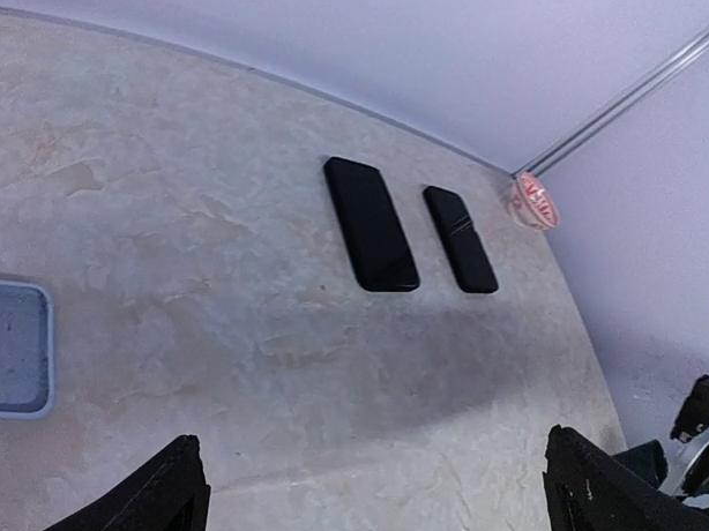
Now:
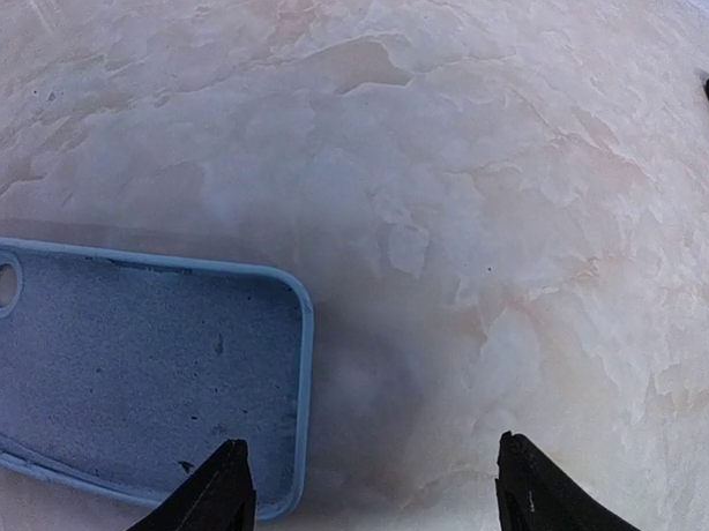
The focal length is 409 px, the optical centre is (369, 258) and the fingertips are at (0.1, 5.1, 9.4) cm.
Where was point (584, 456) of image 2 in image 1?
[213, 388]
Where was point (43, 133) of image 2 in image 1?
out of view
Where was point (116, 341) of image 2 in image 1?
out of view
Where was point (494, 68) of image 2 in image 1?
[154, 176]
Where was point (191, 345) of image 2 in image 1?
out of view
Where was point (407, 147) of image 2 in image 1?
[99, 225]
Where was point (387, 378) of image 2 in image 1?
[91, 341]
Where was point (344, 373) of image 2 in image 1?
[70, 339]
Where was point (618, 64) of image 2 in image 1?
[244, 162]
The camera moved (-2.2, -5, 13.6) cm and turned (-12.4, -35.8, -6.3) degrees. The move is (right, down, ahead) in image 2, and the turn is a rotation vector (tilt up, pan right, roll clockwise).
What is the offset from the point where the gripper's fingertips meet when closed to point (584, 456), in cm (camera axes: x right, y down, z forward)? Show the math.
Match in image 1: (213, 388)
Lens distortion: too large to triangulate
Depth by eye: about 12.4 cm
Right of the camera: about 8.0 cm
Down from the camera: about 7.3 cm
Offset = (right, down, depth) - fingertips = (8.0, 7.3, 12.4) - (0.1, 5.1, 9.4) = (7.9, 2.2, 3.0) cm
If I closed now, would that point be between the fingertips? no
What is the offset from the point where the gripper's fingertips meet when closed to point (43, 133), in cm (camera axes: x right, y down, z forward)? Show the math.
Match in image 1: out of view, so can't triangulate
Depth by eye: about 12.6 cm
Right of the camera: about -13.6 cm
Down from the camera: about -5.2 cm
Offset = (right, down, depth) - fingertips = (-13.6, -5.2, 12.6) - (0.1, 5.1, 9.4) = (-13.7, -10.3, 3.2) cm
If I closed now, would that point be between the fingertips? no
